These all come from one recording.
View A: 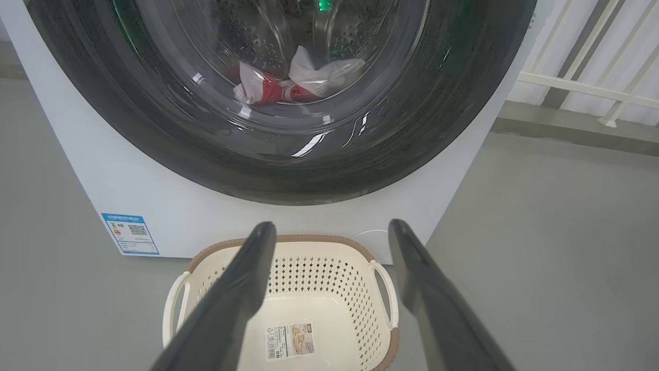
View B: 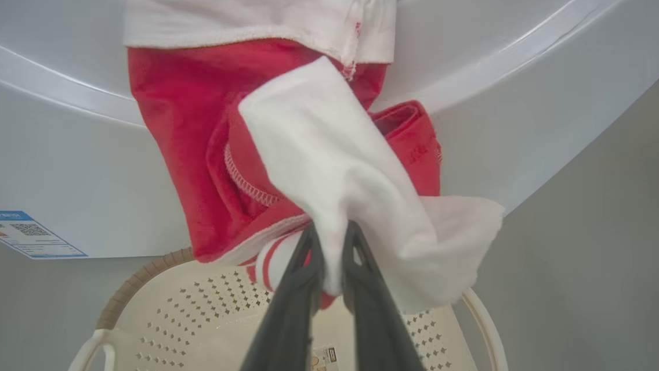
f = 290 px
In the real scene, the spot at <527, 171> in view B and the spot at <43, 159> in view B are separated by 0.430 metres, point to point.
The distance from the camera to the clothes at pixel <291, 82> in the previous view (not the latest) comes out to 0.429 metres.
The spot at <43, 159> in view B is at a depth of 0.205 metres.
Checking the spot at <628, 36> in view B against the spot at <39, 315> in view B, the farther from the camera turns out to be the spot at <39, 315> in view B.
